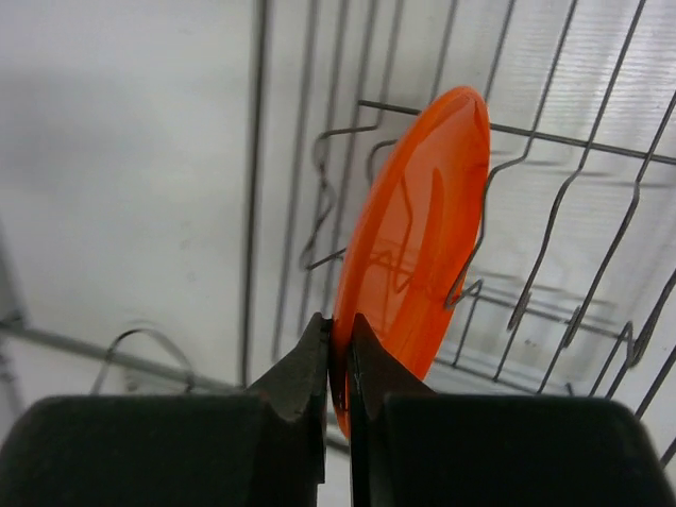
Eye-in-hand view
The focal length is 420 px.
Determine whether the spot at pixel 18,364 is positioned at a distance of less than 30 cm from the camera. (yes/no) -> no
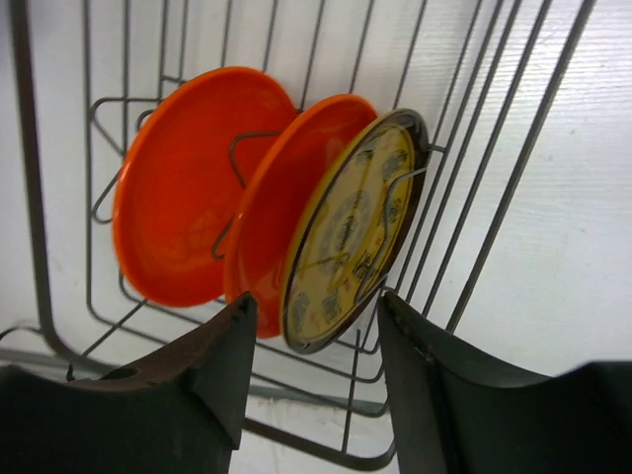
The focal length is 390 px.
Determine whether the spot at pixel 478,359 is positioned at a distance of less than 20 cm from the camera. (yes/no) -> yes
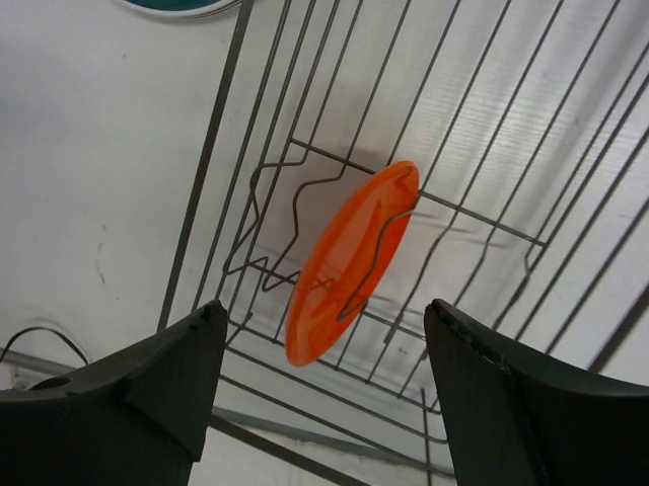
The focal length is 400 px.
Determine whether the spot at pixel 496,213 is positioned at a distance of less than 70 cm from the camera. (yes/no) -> yes
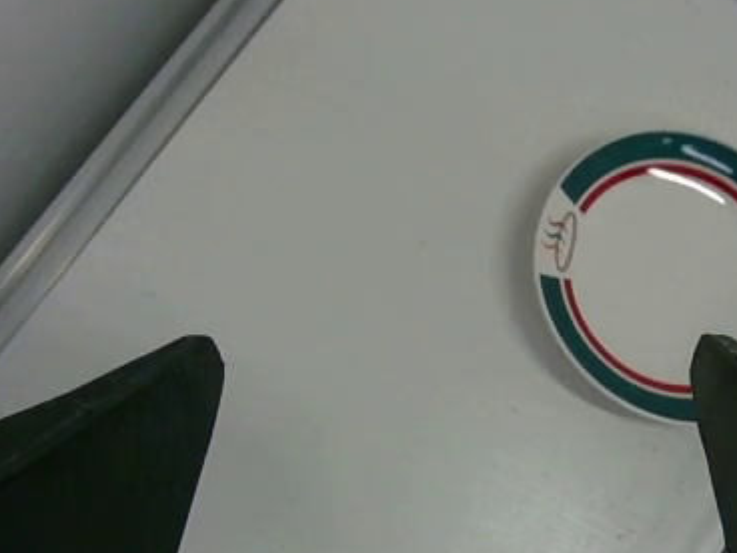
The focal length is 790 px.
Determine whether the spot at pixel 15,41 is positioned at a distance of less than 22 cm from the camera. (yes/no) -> no
